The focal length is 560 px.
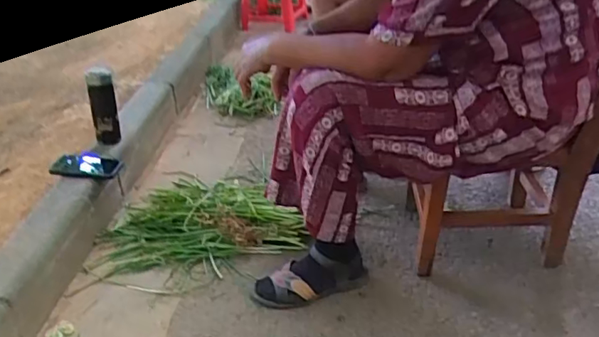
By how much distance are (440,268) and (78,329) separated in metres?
0.767

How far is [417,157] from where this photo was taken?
38.15 inches

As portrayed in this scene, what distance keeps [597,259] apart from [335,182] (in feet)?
2.142

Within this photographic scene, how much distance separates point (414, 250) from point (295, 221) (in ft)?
0.916

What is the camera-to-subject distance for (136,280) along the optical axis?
1217 mm

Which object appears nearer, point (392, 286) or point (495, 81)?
point (495, 81)

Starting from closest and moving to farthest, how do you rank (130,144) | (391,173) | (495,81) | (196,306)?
1. (495,81)
2. (391,173)
3. (196,306)
4. (130,144)

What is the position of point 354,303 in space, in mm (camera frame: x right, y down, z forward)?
(110, 269, 1113)

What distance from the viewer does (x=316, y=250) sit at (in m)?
1.117

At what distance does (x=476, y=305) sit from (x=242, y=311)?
1.540 ft

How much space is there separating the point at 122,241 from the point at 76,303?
20.7 cm

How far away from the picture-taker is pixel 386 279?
118.5 centimetres

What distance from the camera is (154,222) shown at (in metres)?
1.379

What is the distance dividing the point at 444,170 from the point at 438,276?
0.343 metres

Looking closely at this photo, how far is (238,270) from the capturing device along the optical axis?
1.243m

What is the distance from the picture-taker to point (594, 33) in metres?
0.941

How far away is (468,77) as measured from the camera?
0.949 meters

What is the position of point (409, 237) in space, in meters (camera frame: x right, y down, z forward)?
(0.259, 0.163, 1.310)

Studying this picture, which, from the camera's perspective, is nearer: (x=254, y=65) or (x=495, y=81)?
(x=495, y=81)

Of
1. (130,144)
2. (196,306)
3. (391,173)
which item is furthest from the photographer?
(130,144)

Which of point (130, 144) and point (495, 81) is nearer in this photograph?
point (495, 81)

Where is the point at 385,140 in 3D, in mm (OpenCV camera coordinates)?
(151, -49, 975)

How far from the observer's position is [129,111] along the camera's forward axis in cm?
166.9
